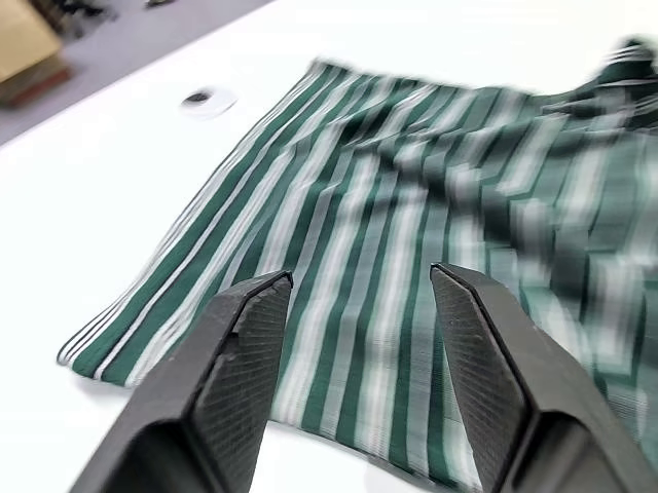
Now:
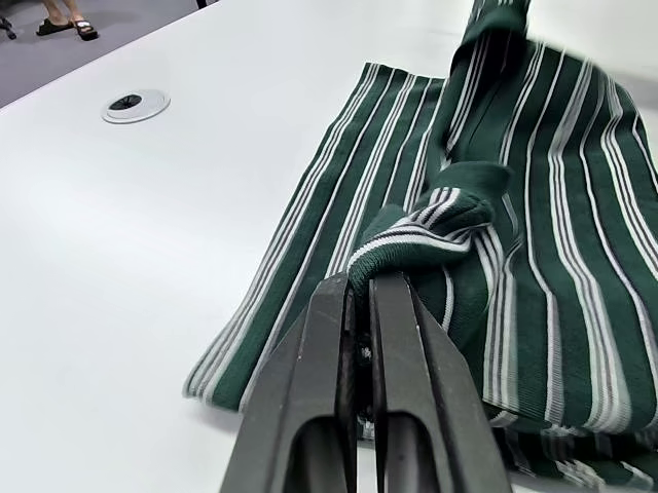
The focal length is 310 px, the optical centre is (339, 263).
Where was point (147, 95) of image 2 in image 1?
[217, 92]
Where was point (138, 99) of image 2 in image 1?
[209, 94]
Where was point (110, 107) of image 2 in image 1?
[185, 100]
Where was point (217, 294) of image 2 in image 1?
hidden
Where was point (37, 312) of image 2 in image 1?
[100, 296]
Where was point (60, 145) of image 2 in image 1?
[137, 137]
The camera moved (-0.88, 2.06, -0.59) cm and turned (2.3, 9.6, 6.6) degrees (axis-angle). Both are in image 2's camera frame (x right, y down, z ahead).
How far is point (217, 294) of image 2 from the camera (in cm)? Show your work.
Same point in image 1: hidden, so can't triangulate
Depth by eye ≈ 18.4 cm
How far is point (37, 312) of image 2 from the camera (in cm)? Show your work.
Same point in image 1: (100, 296)
Lens distortion: small
Without the rotation = (100, 296) rotated by (-2.3, -9.6, -6.6) degrees = (9, 351)
Parallax in y = 351 - 312 = 39 px
Pixels from centre = 351 - 263 = 88 px
Depth = (focal length × move down - pixels from centre × move ahead) / parallax = (310 × 2.06 - 88 × (-0.59)) / 39 = (638.6 - (-51.92)) / 39 = 690.52 / 39 = 17.7 cm
